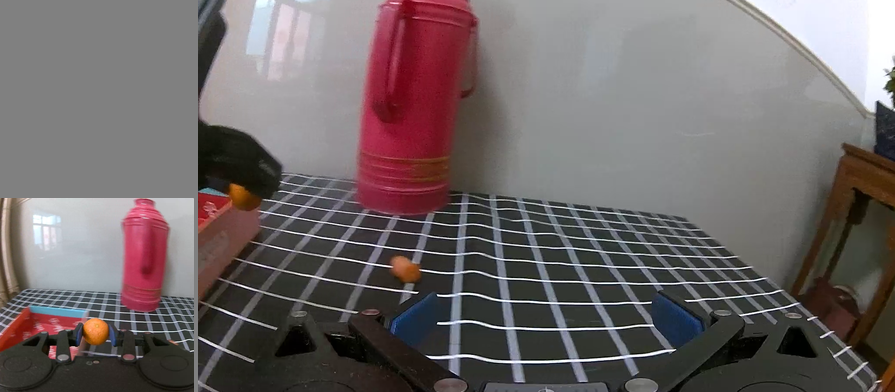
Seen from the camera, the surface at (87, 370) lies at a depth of 5 cm.
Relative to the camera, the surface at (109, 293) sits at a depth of 45 cm.
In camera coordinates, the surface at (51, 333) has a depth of 24 cm.
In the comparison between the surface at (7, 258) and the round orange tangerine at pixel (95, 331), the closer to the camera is the round orange tangerine at pixel (95, 331).
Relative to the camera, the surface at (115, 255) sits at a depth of 41 cm.
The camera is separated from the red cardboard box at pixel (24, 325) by 23 cm.
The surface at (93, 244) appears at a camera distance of 41 cm.
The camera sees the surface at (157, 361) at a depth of 5 cm.
